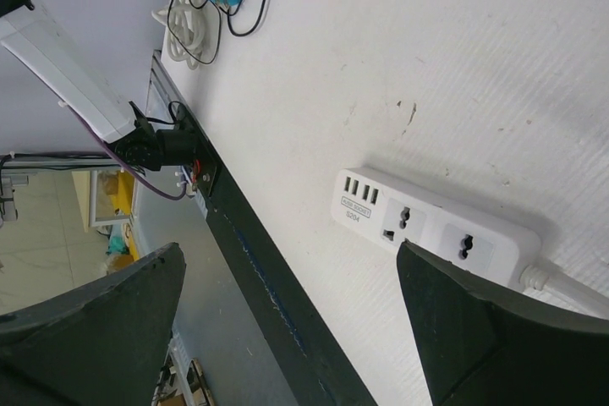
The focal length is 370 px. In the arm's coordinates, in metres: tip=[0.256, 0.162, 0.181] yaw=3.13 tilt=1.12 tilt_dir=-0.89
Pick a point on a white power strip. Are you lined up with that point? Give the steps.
White power strip: at (435, 233)
Spot straight below the gripper: (464, 219)
Gap right in the image ~ -0.020 m
Gap up in the image ~ -0.012 m
Image right, in the arm's axes = (cos(yaw), sin(yaw)) = (cos(3.13), sin(3.13)) = (-1.000, 0.012)
Image up, in the arm's axes = (-sin(yaw), cos(yaw)) = (-0.012, -1.000)
Move = gap right * image right + gap up * image up = -0.020 * (-1.000, 0.012) + (-0.012) * (-0.012, -1.000) = (0.020, 0.012) m
Target = tip + move = (0.256, 0.162) + (0.020, 0.012) = (0.276, 0.174) m
Distance to move = sqrt(0.020**2 + 0.012**2) = 0.023 m
Lined up (within 0.02 m)? 0.023 >= 0.02, so no
